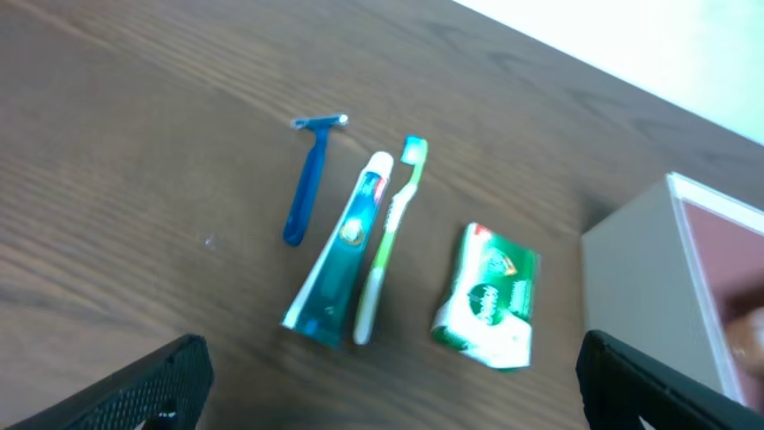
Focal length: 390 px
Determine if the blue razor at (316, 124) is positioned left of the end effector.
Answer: Yes.
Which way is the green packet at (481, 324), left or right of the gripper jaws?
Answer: Right.
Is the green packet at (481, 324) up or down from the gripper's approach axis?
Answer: Down.
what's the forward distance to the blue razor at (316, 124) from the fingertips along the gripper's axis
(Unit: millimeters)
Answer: ~243 millimeters.
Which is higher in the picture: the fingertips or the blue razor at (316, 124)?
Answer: The blue razor at (316, 124).
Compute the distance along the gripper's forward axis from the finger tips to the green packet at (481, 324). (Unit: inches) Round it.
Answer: ~4 inches.
